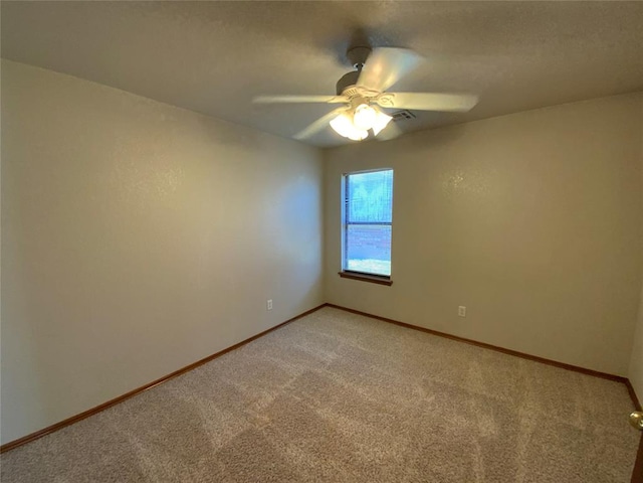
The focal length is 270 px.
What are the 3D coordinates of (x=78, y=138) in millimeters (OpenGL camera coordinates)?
(-1631, 692, -1824)

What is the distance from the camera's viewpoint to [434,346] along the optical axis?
114 inches

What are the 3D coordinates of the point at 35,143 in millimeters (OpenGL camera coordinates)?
(-1762, 604, -1673)

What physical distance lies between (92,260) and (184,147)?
1134 millimetres

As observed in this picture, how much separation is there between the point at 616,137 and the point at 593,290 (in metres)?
1.24

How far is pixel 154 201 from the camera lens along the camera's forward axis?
2.20m

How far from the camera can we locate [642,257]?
2.10m

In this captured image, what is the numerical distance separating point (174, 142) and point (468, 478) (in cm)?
305

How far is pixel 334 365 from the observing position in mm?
2547

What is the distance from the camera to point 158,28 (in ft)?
4.39

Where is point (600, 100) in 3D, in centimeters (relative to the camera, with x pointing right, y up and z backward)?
(221, 112, -215)

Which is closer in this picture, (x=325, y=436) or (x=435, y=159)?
(x=325, y=436)

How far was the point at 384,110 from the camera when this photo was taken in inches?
94.2

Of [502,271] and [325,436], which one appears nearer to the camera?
[325,436]

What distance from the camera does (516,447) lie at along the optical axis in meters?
1.64

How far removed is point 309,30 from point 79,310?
2.29 meters

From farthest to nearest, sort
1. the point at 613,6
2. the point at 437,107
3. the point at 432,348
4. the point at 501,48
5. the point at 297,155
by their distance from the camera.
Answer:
the point at 297,155 > the point at 432,348 > the point at 437,107 > the point at 501,48 > the point at 613,6

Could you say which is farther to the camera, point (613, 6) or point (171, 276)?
point (171, 276)

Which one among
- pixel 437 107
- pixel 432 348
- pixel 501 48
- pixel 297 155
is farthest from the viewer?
pixel 297 155

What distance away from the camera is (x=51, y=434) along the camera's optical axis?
1.77m

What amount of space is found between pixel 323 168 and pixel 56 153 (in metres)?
2.80

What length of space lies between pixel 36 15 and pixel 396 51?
68.8 inches

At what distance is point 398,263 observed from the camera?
3.37 m
